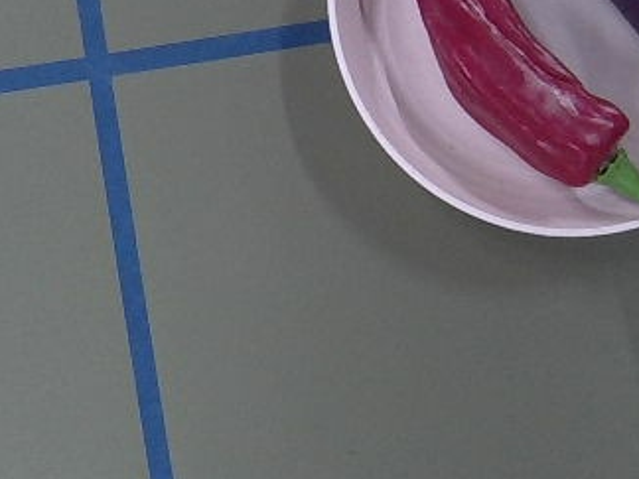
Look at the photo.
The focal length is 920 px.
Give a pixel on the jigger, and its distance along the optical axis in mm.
I don't see any jigger in this image.
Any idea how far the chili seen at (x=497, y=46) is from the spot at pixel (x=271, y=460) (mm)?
~199 millimeters
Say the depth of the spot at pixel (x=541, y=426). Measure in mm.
~411 millimeters
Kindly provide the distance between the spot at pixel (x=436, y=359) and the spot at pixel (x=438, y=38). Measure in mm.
~138 millimeters
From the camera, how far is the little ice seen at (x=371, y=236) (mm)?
I don't see the little ice anywhere in the frame.
